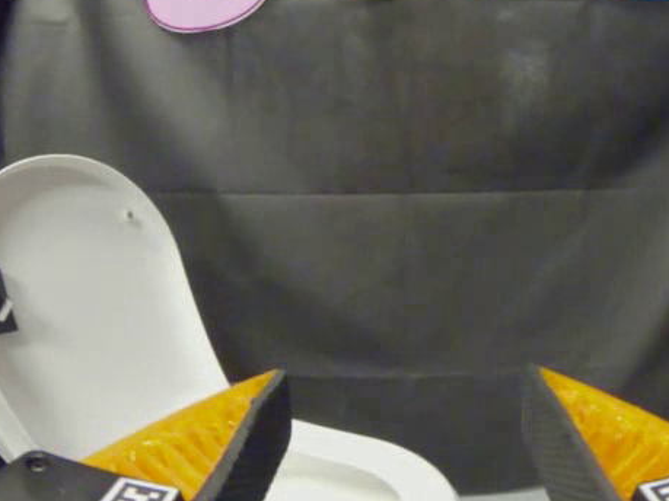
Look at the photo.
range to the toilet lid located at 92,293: 54 centimeters.
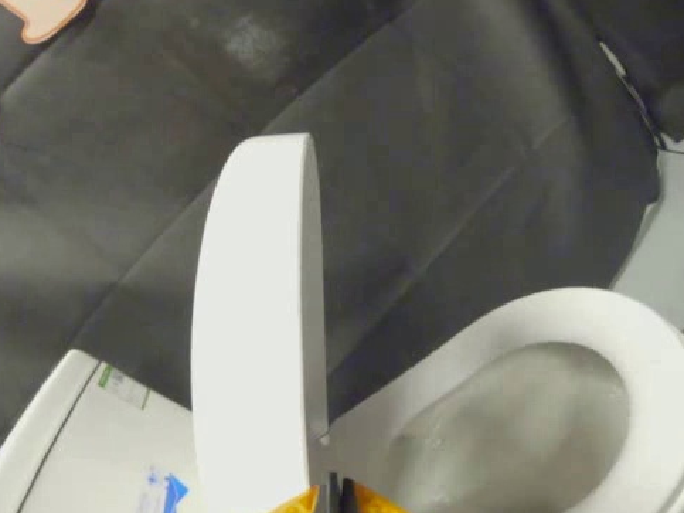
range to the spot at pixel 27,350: 58 centimeters.
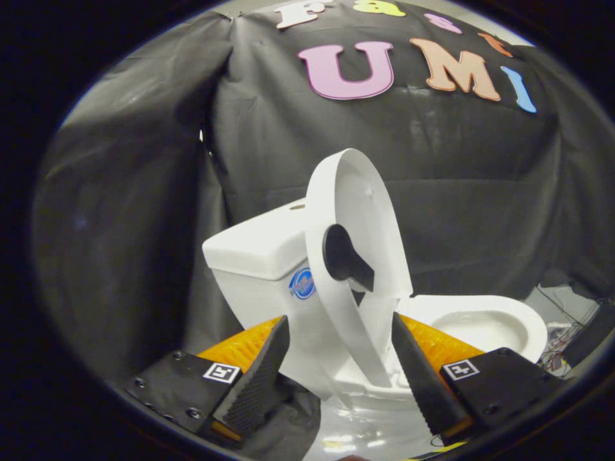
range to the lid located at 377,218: 44 centimeters.
